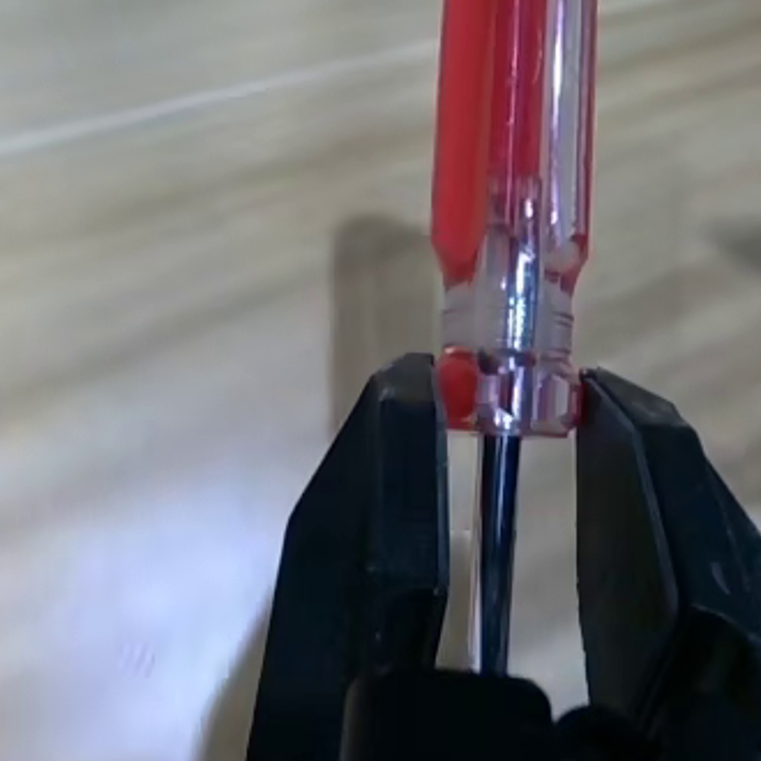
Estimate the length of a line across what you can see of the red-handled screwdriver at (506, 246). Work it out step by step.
True size: about 2.0 cm
Edges: (433, 244), (585, 250)
Size in pixels = sqrt((585 - 433)^2 + (250 - 244)^2) = 152 px
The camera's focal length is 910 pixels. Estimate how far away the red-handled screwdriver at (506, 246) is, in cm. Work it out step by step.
Distance from the camera = focal length * true size / size in pixels = 910 * 2.0 / 152 = 12.0 cm
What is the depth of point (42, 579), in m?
0.16
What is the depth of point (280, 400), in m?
0.18
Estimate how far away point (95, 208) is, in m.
0.20
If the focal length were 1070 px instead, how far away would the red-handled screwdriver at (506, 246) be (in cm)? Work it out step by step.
Distance from the camera = focal length * true size / size in pixels = 1070 * 2.0 / 152 = 14.1 cm
